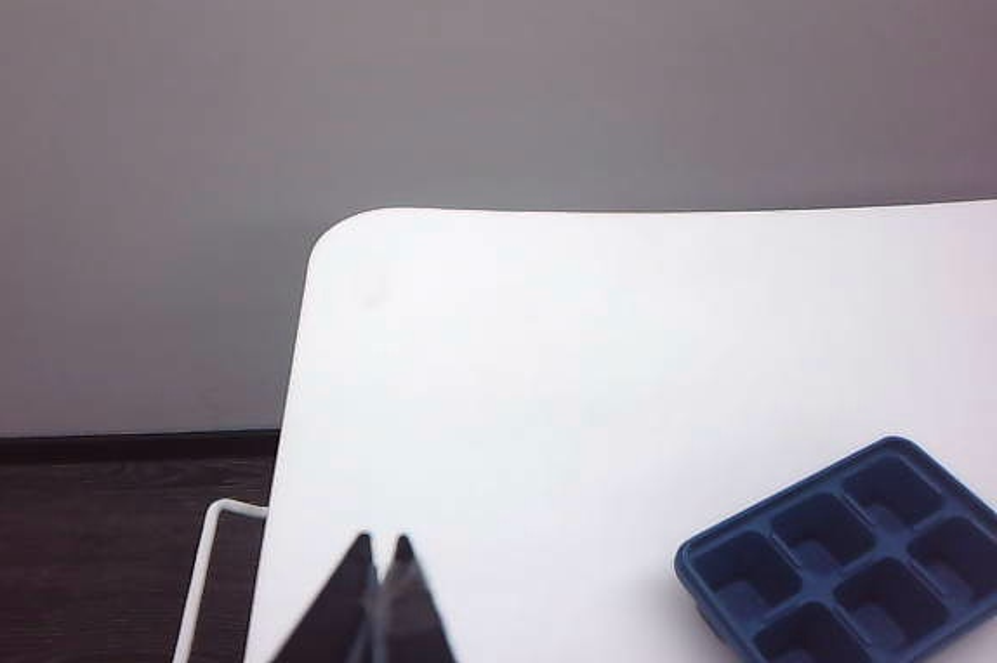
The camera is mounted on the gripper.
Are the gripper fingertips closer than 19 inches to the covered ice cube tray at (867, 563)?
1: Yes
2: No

1

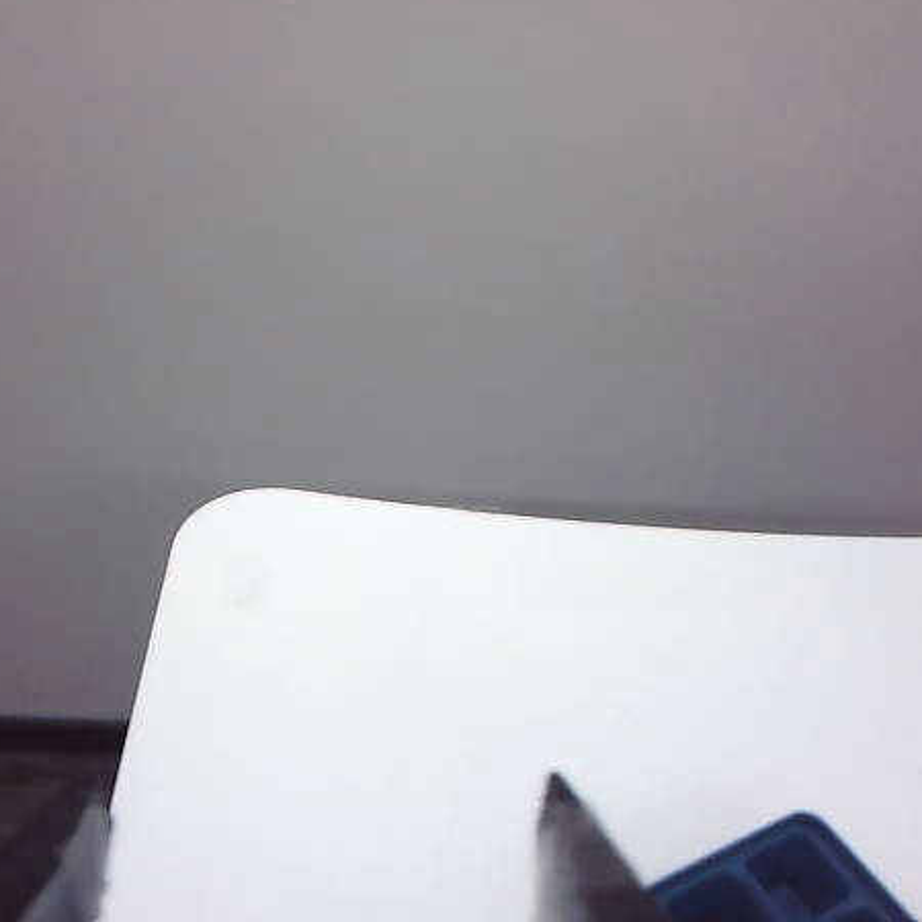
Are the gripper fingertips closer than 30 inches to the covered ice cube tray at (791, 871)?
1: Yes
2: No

1

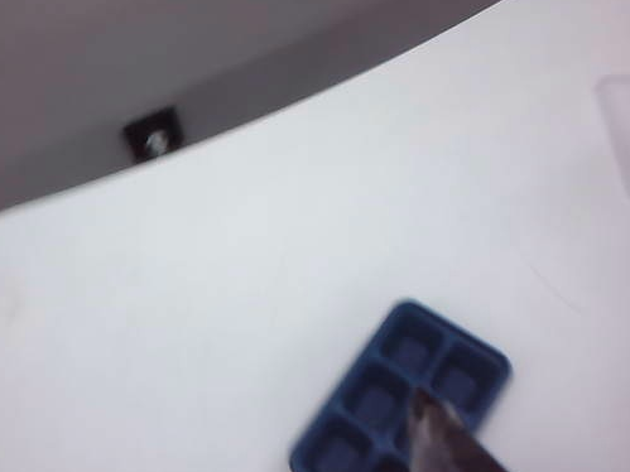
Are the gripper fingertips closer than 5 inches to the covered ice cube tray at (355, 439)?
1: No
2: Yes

1

